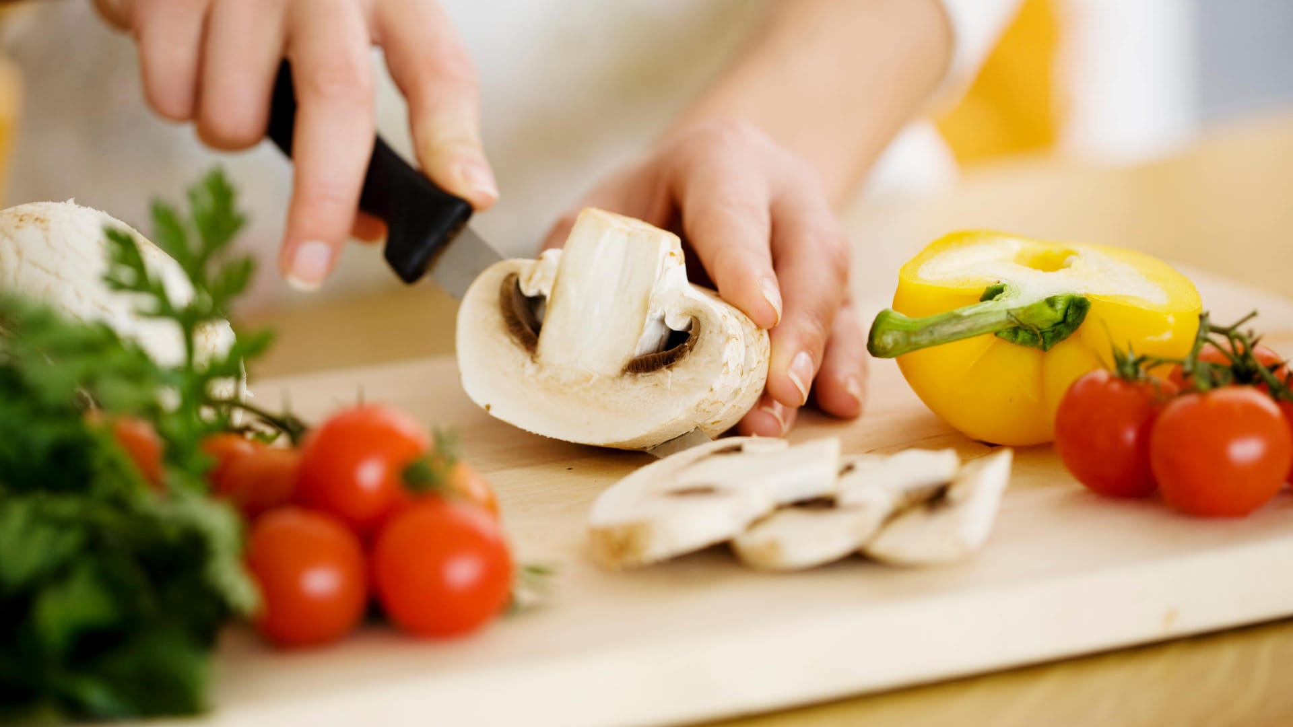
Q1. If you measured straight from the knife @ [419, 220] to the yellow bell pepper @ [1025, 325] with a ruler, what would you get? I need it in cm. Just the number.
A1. 15

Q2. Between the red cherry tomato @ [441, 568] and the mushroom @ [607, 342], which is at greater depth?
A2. mushroom

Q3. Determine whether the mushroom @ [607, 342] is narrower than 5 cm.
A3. No.

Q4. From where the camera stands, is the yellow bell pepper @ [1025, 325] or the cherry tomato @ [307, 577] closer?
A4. cherry tomato

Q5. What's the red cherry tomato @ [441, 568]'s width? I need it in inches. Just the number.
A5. 1

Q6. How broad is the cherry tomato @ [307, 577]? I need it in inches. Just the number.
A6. 1

